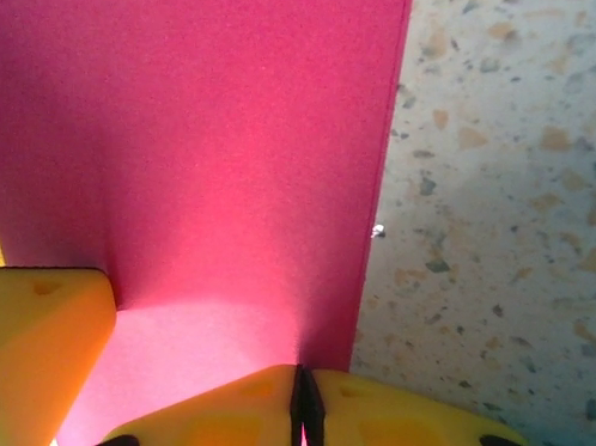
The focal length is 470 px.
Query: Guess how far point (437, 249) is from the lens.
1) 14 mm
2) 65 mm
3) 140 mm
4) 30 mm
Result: 2
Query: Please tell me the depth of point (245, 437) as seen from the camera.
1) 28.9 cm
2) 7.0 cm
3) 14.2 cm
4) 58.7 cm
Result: 2
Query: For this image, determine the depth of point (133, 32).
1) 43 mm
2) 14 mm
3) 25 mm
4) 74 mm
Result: 4
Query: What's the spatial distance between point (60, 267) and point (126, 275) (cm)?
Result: 1.3 cm
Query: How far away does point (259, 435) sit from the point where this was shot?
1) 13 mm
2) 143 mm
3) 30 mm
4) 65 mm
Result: 4
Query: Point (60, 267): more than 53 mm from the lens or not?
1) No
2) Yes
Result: 2
